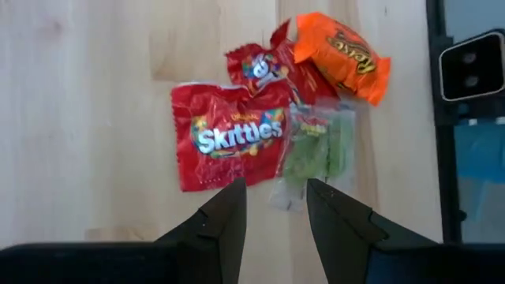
How far laterally do the gripper fingers have to travel to be aligned with the green sweet bag at <316, 152>?
right: 3.4 cm
What is the projected distance from the fingertips to the green sweet bag at <316, 152> along the approach direction?
7.7 cm
